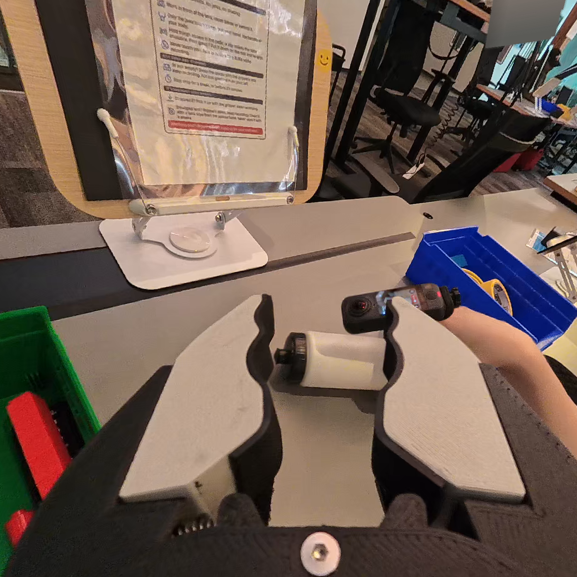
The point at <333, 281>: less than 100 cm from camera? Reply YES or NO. YES.
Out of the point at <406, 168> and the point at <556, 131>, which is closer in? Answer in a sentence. Looking at the point at <406, 168> and the point at <556, 131>, what sits nearer the lens is the point at <406, 168>.
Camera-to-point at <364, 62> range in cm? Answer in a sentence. In camera coordinates, the point at <364, 62> has a depth of 518.0 cm.
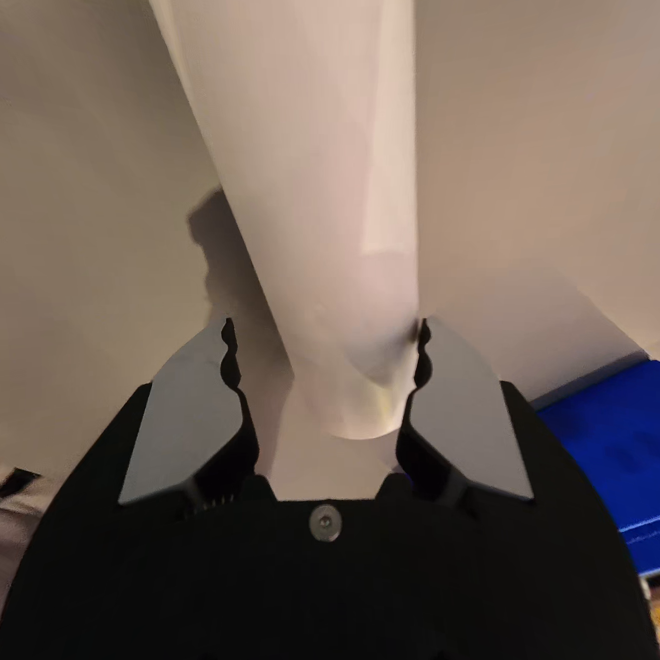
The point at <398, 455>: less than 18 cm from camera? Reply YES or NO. YES.
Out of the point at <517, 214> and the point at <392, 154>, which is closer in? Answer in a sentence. Looking at the point at <517, 214> and the point at <392, 154>, what sits nearer the lens is the point at <392, 154>.
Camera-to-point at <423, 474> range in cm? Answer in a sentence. In camera coordinates, the point at <423, 474> has a depth of 7.0 cm.
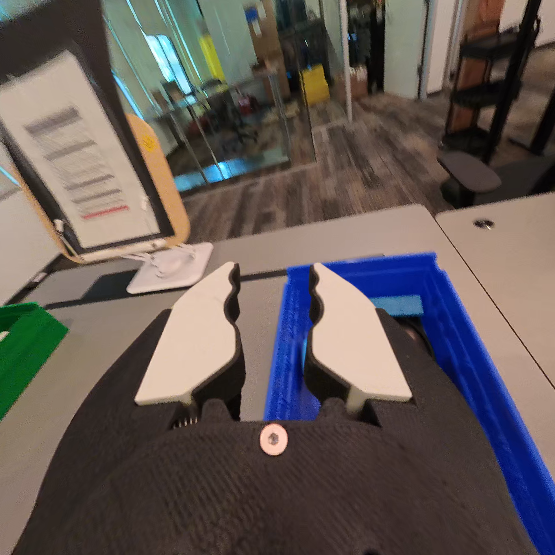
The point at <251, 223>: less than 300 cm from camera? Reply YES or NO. YES.
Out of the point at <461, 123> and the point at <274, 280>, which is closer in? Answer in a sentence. Looking at the point at <461, 123> and the point at <274, 280>, what sits nearer the lens is the point at <274, 280>.
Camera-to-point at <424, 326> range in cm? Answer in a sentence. In camera coordinates, the point at <424, 326> has a depth of 34.8 cm.
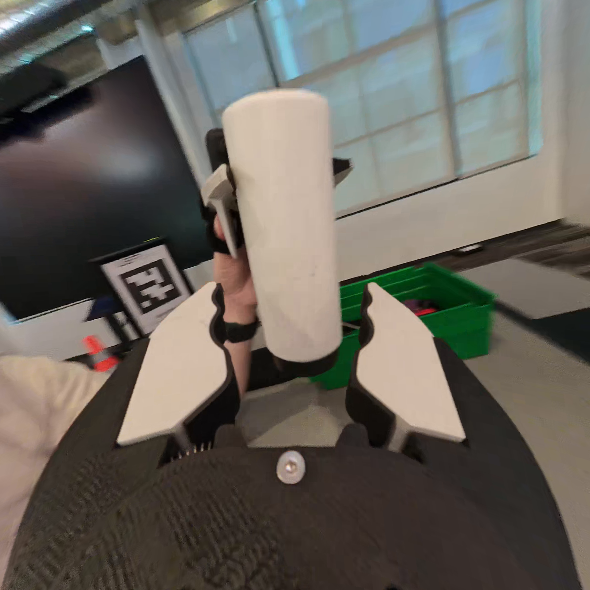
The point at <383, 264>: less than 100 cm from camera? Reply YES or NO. NO.
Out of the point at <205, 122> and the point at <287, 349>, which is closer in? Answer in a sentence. Looking at the point at <205, 122> and the point at <287, 349>, what sits nearer the lens is the point at <287, 349>.
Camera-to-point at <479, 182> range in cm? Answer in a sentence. In camera coordinates, the point at <479, 182> has a depth of 254.6 cm.
